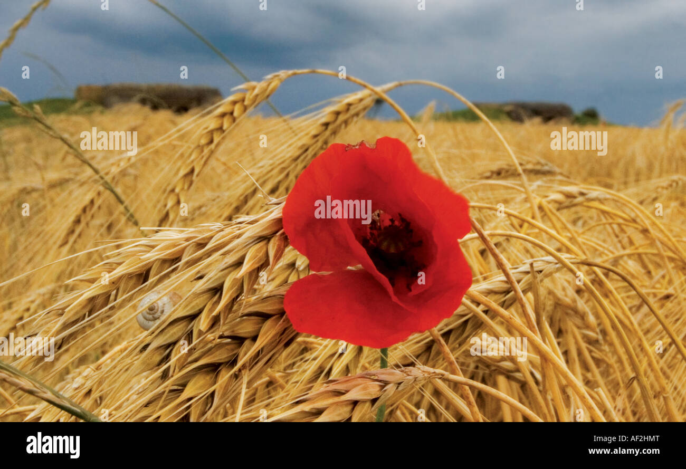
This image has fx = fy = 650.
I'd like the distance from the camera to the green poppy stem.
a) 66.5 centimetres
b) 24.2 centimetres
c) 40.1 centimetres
b)
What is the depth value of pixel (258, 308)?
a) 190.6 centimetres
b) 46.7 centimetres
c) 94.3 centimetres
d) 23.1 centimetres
d)
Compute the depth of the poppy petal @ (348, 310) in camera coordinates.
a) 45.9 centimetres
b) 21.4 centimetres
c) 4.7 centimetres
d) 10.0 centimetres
b)
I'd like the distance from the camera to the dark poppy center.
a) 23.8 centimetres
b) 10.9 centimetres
a)
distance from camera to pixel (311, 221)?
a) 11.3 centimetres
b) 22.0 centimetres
b)
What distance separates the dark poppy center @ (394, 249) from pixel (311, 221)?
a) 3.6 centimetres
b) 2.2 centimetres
a)
